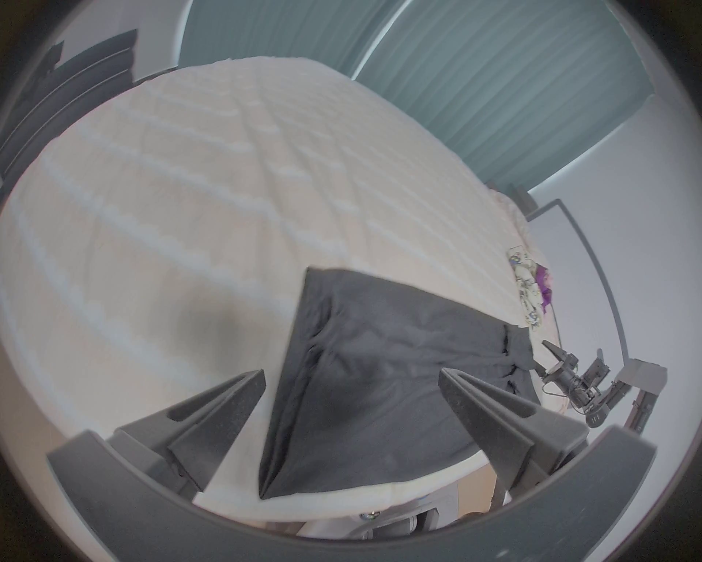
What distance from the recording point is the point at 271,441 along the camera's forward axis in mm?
101

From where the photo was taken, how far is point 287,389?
0.404 ft

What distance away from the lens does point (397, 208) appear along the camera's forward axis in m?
0.307

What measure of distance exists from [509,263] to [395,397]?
2.412 ft

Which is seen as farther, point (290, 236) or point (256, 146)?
point (256, 146)

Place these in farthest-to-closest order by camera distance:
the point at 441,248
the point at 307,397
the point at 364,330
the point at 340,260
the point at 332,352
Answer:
the point at 441,248 > the point at 340,260 > the point at 364,330 > the point at 332,352 > the point at 307,397

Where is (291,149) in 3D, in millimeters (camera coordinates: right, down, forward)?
(-83, -187, 229)

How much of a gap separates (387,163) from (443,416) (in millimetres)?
453

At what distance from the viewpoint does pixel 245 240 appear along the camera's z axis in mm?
156

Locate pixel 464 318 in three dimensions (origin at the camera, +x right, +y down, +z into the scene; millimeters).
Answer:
(181, 59, 270)

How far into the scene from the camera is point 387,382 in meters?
0.158

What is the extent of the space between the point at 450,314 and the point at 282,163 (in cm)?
30.7

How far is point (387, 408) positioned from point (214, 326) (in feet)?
0.518

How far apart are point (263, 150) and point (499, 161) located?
1937mm

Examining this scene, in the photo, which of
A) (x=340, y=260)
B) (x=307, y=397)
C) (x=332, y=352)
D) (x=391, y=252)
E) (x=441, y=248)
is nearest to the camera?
(x=307, y=397)

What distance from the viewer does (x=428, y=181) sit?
0.446 metres

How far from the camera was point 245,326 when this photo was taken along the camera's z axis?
132 mm

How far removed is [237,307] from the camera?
0.134m

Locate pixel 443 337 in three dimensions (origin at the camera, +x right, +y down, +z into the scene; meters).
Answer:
(0.121, 0.074, 0.226)

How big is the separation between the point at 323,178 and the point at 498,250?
64.5 centimetres

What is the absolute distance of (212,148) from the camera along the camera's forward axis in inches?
6.73

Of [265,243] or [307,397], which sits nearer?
[307,397]
